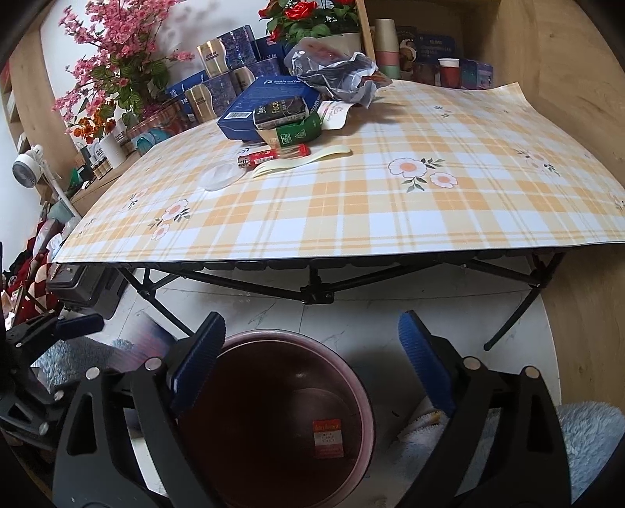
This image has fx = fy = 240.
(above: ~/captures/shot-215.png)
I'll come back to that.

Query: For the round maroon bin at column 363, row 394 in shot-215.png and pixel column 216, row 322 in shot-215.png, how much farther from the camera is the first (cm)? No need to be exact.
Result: 12
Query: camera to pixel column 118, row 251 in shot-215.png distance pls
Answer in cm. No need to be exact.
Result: 23
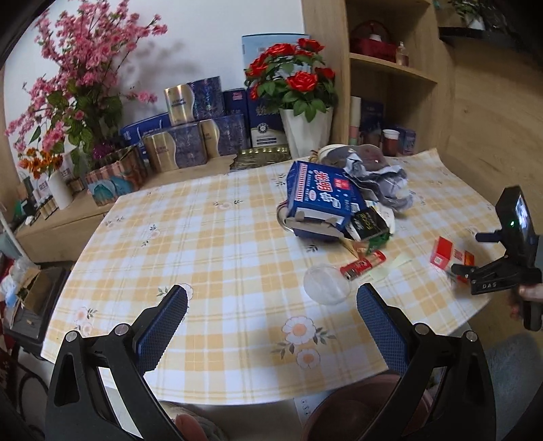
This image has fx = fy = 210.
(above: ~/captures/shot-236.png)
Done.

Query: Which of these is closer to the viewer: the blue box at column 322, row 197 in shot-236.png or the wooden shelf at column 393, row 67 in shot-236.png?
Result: blue box
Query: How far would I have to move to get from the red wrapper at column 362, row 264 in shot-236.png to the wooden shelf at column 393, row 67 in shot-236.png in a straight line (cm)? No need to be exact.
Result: 63
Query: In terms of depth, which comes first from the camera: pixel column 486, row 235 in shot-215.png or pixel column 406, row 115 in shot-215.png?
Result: pixel column 486, row 235 in shot-215.png
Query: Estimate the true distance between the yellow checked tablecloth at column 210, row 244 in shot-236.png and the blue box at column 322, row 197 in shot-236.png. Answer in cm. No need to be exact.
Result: 20
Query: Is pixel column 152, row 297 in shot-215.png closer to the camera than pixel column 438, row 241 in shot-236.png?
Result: no
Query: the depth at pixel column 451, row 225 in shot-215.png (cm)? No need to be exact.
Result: 15
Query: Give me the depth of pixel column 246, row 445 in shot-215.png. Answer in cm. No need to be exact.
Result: 30
